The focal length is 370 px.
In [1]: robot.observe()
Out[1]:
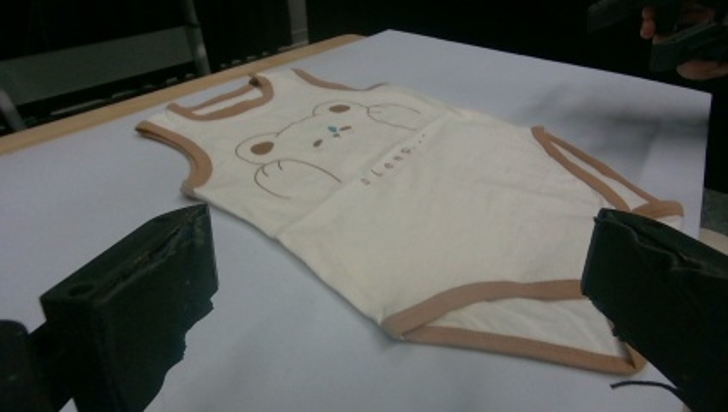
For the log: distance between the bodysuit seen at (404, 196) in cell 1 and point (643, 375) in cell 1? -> ~17.4 centimeters
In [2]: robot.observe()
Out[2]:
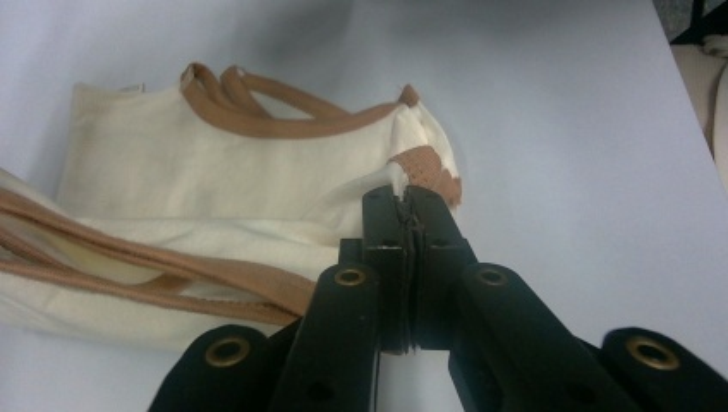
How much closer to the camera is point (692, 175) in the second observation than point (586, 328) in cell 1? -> 3.8 centimeters
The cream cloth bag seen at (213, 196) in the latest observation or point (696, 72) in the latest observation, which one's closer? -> The cream cloth bag seen at (213, 196) in the latest observation
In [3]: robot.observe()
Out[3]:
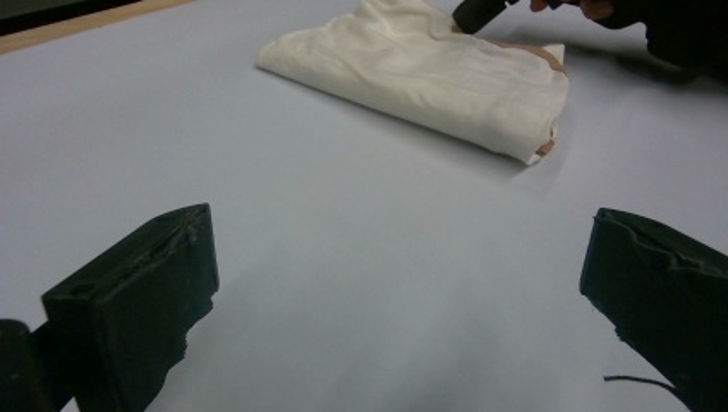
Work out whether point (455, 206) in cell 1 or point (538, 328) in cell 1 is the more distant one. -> Point (455, 206) in cell 1
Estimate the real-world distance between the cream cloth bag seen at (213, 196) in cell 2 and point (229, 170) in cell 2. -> ~1.7 centimeters
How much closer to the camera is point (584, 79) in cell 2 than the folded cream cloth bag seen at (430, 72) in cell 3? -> 7.8 centimeters
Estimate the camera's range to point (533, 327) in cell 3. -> ~15.5 centimeters
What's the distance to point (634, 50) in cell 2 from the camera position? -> ~18.6 centimeters
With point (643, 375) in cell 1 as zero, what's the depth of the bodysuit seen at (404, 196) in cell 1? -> ~10.7 centimeters
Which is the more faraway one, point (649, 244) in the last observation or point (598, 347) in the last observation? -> Point (598, 347) in the last observation
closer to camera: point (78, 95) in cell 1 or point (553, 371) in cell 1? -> Point (553, 371) in cell 1
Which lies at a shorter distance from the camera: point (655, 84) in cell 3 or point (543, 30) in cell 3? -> Point (655, 84) in cell 3
